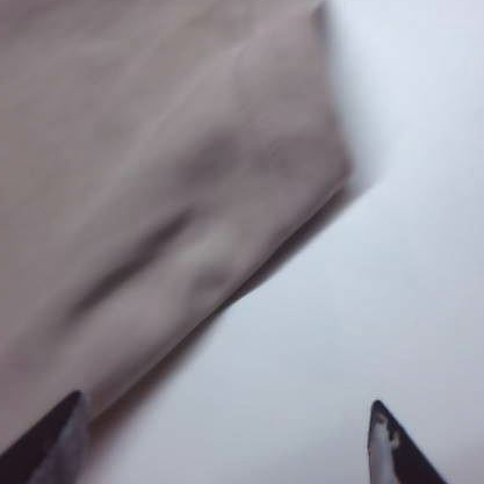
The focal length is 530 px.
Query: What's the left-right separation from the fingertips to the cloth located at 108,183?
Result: 5.3 cm left
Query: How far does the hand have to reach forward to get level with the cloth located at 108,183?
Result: 10.0 cm
